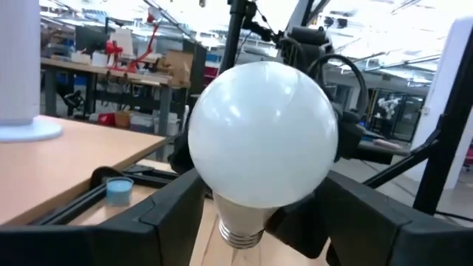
Prompt: How far off are the gripper fingertips from the globe at (263, 133) in centimetres? Roughly is fine.
Response: ~4cm

